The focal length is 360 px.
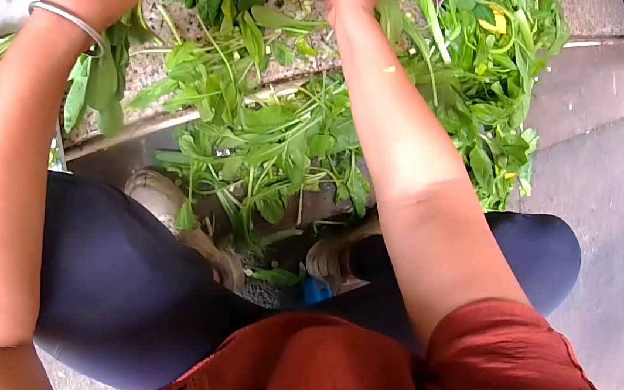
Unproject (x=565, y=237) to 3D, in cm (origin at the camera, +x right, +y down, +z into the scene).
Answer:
(30.7, 5.2, 35.5)

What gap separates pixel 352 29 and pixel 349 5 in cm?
3.2

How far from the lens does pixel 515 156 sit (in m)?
0.587

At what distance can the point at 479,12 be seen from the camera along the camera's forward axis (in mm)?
427

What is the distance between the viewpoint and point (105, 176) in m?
0.605

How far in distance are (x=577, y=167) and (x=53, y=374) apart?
1.548 m

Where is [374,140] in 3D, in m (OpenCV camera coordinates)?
(0.057, -0.049, 0.322)

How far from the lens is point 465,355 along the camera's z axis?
0.183m

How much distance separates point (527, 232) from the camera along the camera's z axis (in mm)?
368

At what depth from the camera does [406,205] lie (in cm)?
29.4

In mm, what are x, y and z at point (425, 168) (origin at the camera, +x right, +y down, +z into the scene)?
(95, -22, 291)

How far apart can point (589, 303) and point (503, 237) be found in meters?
1.040

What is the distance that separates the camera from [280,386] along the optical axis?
191 mm

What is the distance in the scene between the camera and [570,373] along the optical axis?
14.3cm

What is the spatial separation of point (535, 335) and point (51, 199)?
33.4cm

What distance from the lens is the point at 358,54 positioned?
0.339 meters

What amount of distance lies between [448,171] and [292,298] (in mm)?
540
